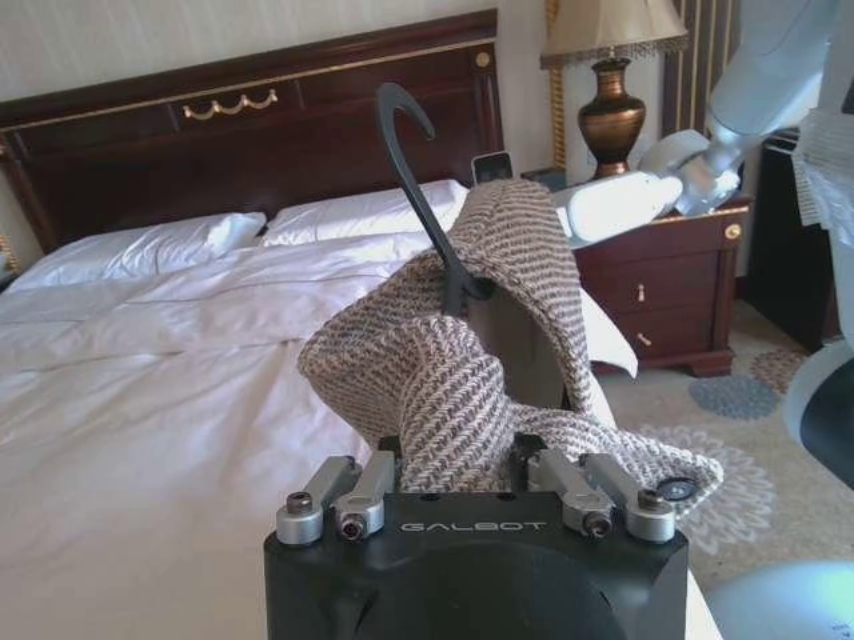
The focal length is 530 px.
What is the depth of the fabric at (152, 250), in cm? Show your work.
Physical span: about 78.9 cm
Edge pixels: (25, 272), (257, 232)
Span in the image = sqrt((257 - 25)^2 + (272 - 232)^2) = 235 px
Distance from the camera = focal length * physical span / span in the image = 530 * 78.9 / 235 = 177.9 cm
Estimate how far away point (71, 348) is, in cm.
117.5
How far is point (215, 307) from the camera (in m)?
1.186
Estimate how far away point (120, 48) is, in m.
1.848
